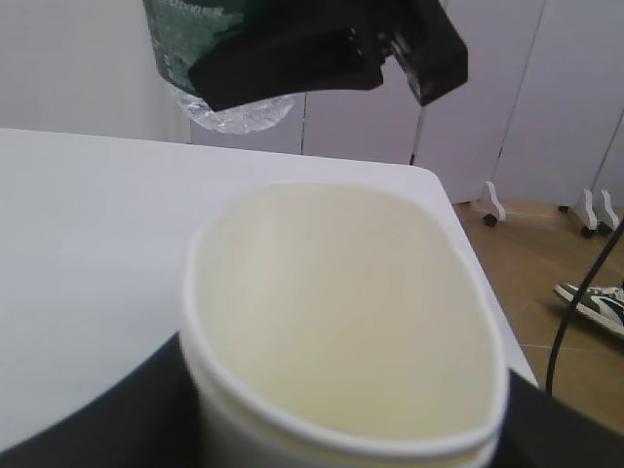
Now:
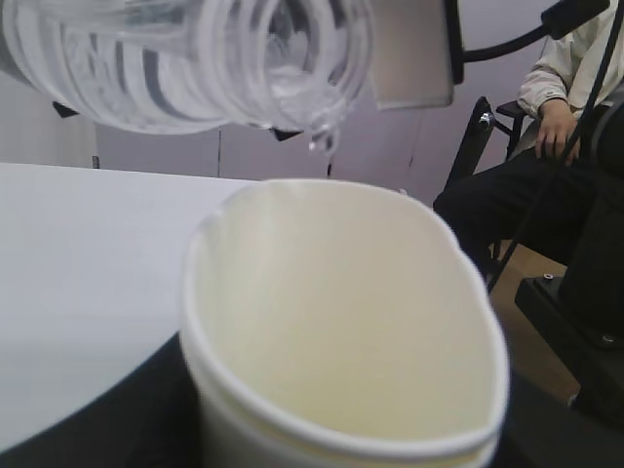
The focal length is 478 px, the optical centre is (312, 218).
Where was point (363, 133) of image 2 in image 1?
[449, 122]
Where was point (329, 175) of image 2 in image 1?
[411, 166]
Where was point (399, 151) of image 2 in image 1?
[488, 141]
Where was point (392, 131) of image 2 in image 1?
[481, 120]
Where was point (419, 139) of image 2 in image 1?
[511, 129]
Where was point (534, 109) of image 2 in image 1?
out of view
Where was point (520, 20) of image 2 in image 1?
out of view
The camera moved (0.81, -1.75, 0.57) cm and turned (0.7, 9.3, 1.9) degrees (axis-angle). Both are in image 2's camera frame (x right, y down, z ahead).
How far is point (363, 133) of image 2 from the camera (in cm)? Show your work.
In image 1: (449, 122)
Lens distortion: small
Without the rotation = (449, 122) rotated by (-0.7, -9.3, -1.9) degrees = (365, 128)
Disparity in y = 128 − 133 = -5 px, too small to triangulate
Depth ≈ 171.1 cm
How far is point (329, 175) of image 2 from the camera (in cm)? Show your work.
In image 1: (411, 166)
Lens distortion: small
Without the rotation = (411, 166) rotated by (-0.7, -9.3, -1.9) degrees = (330, 171)
Disparity in y = 171 − 175 = -4 px, too small to triangulate
Depth ≈ 174.7 cm
